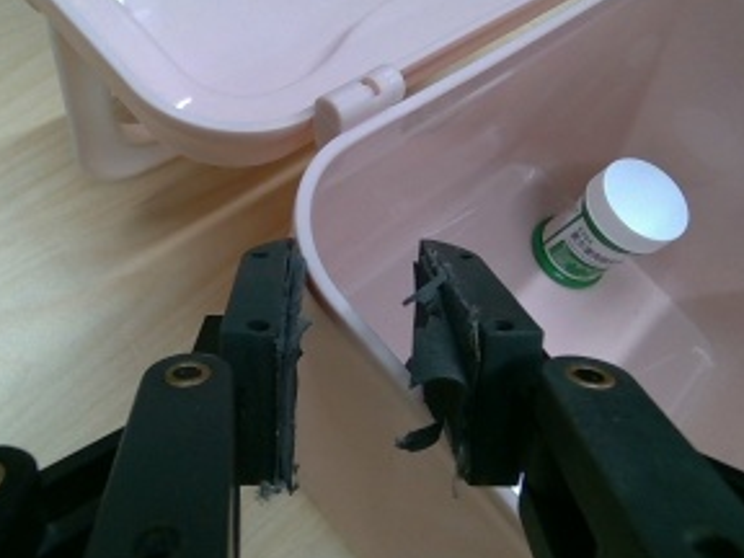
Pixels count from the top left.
Q1. Quick one: is the small white-capped bottle under 2.2 inches wide?
A1. yes

Q2. Which is at a greater distance from the camera, the lid near (220, 34) or the white latch? Tell me briefly.
A2. The farther one is the lid.

Q3. distance camera the small white-capped bottle
Tell me briefly.
A3. Roughly 8.9 inches.

